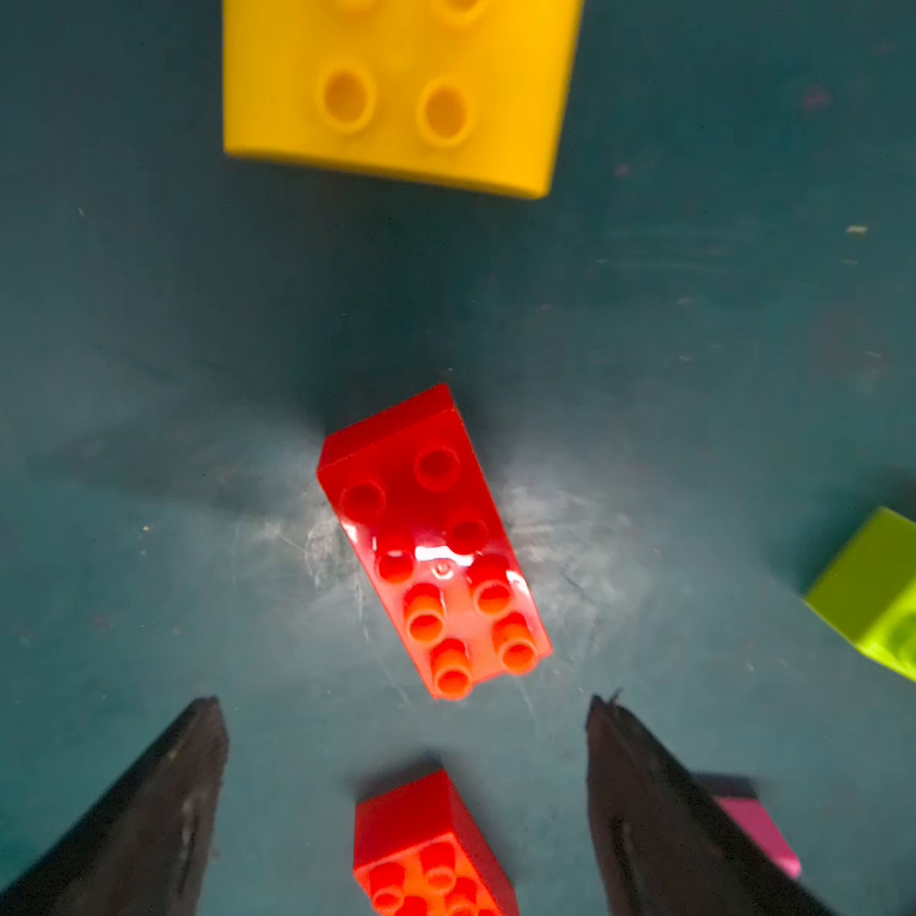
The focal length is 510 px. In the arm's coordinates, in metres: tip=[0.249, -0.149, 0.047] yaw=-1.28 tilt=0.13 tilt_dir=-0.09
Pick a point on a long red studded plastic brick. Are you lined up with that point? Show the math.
Long red studded plastic brick: pixel (398, 472)
Going straight down, the gripper lands at: (404, 646)
Error right in the picture ≈ -0.001 m
Error up in the picture ≈ 0.040 m
Picture right, in the arm's axes = (cos(yaw), sin(yaw)) = (cos(-1.28), sin(-1.28)) = (0.287, -0.958)
Picture up, in the arm's axes = (-sin(yaw), cos(yaw)) = (0.958, 0.287)
Move = error right × picture right + error up × picture up = -0.001 × (0.287, -0.958) + 0.040 × (0.958, 0.287) = (0.038, 0.012) m
Target = tip + move = (0.249, -0.149) + (0.038, 0.012) = (0.287, -0.137) m
Length of the move = √(0.038² + 0.012²) = 0.040 m
Lined up (within 0.02 m)? 0.040 ≥ 0.02, so no
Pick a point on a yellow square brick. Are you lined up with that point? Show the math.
Yellow square brick: pixel (419, 90)
Going straight down, the gripper lands at: (404, 646)
Error right in the picture ≈ 0.003 m
Error up in the picture ≈ 0.101 m
Picture right, in the arm's axes = (cos(yaw), sin(yaw)) = (cos(-1.28), sin(-1.28)) = (0.287, -0.958)
Picture up, in the arm's axes = (-sin(yaw), cos(yaw)) = (0.958, 0.287)
Move = error right × picture right + error up × picture up = 0.003 × (0.287, -0.958) + 0.101 × (0.958, 0.287) = (0.098, 0.026) m
Target = tip + move = (0.249, -0.149) + (0.098, 0.026) = (0.347, -0.123) m
Length of the move = √(0.098² + 0.026²) = 0.101 m
Lined up (within 0.02 m)? 0.101 ≥ 0.02, so no
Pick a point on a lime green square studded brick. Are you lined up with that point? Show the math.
Lime green square studded brick: pixel (907, 596)
Going straight down, the gripper lands at: (404, 646)
Error right in the picture ≈ 0.123 m
Error up in the picture ≈ 0.004 m
Picture right, in the arm's axes = (cos(yaw), sin(yaw)) = (cos(-1.28), sin(-1.28)) = (0.287, -0.958)
Picture up, in the arm's axes = (-sin(yaw), cos(yaw)) = (0.958, 0.287)
Move = error right × picture right + error up × picture up = 0.123 × (0.287, -0.958) + 0.004 × (0.958, 0.287) = (0.039, -0.117) m
Target = tip + move = (0.249, -0.149) + (0.039, -0.117) = (0.288, -0.266) m
Length of the move = √(0.039² + (-0.117)²) = 0.123 m
Lined up (within 0.02 m)? 0.123 ≥ 0.02, so no
